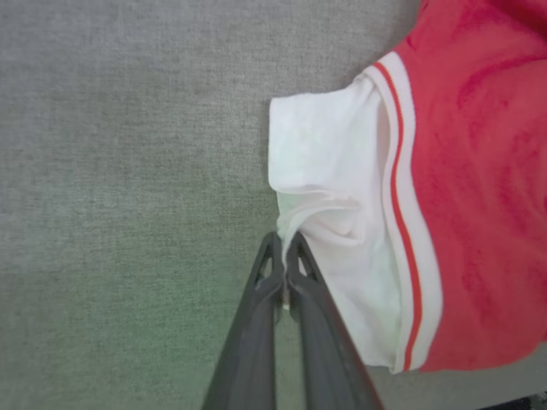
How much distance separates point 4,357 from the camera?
0.112 m

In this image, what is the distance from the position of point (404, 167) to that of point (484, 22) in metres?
0.097

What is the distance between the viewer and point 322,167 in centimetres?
12.2

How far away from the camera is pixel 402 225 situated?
0.412 ft

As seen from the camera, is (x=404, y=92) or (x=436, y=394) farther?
(x=436, y=394)

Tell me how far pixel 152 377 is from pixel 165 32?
0.152 m

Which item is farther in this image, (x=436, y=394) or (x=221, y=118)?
(x=436, y=394)

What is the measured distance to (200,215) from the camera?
0.123 meters

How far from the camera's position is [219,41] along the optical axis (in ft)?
0.416

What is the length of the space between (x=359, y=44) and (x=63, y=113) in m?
0.140

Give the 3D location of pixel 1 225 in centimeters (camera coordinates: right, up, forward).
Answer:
(-10.8, -0.8, 11.1)

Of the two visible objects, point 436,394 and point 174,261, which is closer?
point 174,261

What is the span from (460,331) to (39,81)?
0.218m

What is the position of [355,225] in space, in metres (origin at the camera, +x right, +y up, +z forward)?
(0.036, -0.009, 0.122)

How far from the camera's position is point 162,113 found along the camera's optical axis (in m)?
0.121

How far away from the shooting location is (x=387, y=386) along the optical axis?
0.145m

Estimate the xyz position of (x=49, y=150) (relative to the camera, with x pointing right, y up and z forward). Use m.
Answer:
(-0.090, 0.022, 0.114)

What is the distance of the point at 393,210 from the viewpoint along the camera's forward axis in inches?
4.96

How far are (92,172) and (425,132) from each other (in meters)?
0.150

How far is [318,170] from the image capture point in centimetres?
12.2

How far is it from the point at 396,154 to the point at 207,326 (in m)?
0.116
